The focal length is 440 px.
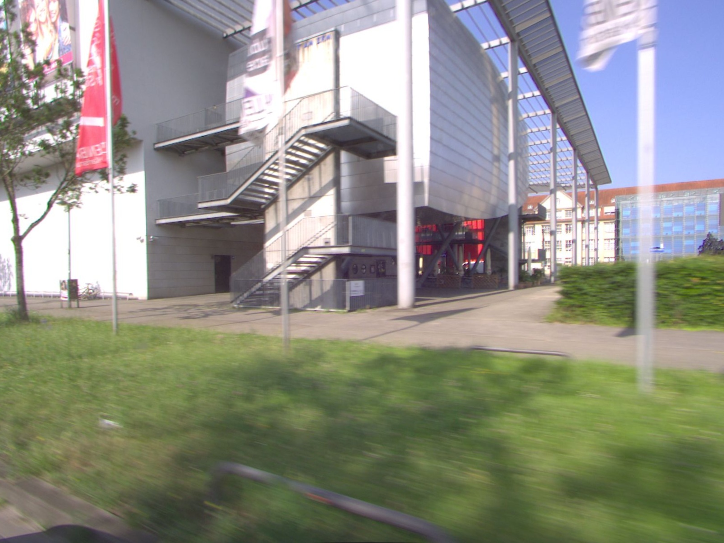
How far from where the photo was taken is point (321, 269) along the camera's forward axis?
1808cm

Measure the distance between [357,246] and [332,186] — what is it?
11.6 ft

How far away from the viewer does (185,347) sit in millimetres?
8368

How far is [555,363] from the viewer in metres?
6.17

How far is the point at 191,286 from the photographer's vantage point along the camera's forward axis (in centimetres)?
2670

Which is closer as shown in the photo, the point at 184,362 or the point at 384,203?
the point at 184,362

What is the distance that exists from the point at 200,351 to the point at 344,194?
15.4 metres

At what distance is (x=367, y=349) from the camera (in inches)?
307

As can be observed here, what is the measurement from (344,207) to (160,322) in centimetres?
1118

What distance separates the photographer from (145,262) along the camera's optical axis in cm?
2445

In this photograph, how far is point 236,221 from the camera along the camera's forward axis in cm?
2411

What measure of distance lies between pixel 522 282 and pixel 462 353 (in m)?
26.1

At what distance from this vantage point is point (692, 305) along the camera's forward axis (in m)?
9.71

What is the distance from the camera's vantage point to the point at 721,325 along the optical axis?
940cm

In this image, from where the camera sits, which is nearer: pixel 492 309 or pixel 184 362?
pixel 184 362

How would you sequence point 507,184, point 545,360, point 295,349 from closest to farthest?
point 545,360
point 295,349
point 507,184

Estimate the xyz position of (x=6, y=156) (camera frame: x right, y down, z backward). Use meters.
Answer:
(-9.76, -3.04, -12.34)

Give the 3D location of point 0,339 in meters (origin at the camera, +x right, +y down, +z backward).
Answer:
(-7.04, 1.27, -8.68)

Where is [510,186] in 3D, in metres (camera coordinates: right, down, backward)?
(9.86, -5.42, -29.54)

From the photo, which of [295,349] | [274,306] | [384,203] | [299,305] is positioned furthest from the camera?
[384,203]

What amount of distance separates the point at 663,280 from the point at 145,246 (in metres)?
23.7

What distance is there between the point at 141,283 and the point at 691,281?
80.4ft

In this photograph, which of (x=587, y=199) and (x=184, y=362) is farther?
(x=587, y=199)
